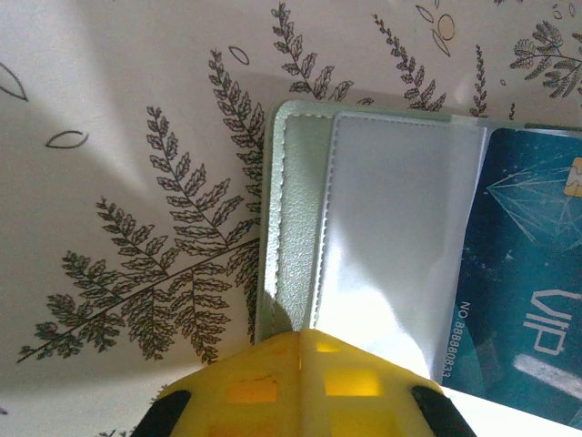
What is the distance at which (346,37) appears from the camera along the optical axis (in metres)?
0.090

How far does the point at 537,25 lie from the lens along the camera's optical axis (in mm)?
128

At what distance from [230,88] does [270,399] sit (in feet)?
0.212

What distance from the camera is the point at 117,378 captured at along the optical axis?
0.077 m

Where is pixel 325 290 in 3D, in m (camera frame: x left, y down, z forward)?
(-0.008, 0.019, 0.095)

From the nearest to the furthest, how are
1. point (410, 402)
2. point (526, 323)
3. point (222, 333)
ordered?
point (410, 402) → point (222, 333) → point (526, 323)

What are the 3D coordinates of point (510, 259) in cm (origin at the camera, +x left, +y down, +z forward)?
(-6.7, 1.3, 10.9)

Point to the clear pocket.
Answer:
[401,246]

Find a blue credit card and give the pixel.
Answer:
[532, 274]

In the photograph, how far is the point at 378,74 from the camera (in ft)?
0.318

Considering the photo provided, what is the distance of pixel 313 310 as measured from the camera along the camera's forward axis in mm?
95

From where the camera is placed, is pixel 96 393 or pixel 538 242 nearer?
pixel 96 393

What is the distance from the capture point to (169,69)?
72 millimetres

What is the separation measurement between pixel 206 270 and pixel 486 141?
0.299 ft

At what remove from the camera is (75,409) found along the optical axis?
0.241 ft

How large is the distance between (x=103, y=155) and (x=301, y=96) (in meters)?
0.047

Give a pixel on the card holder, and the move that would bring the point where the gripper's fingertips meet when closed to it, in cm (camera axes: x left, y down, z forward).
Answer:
(296, 182), offset (0.1, -4.3, -0.8)

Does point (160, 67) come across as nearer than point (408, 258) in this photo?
Yes

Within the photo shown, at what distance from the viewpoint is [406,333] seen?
0.366 feet

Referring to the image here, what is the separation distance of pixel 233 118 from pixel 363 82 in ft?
0.126
